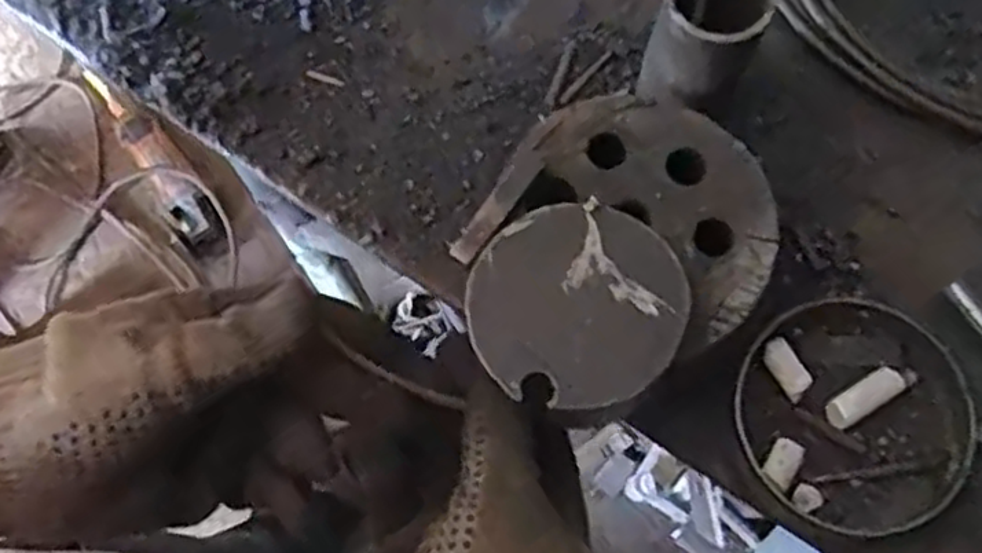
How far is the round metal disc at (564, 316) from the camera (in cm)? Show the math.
Opposite edges: (464, 304), (691, 304)
Actual size ≈ 7.5 cm
Size in pixels = 691 - 464 = 227 px
Focal length ≈ 880 px
Depth = focal length · actual size / size in pixels = 880 · 7.5 / 227 = 29.1 cm
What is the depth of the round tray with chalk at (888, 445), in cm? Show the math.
Opposite edges: (733, 417), (977, 417)
Actual size ≈ 9.6 cm
Size in pixels = 977 - 733 = 244 px
Depth = focal length · actual size / size in pixels = 880 · 9.6 / 244 = 34.6 cm
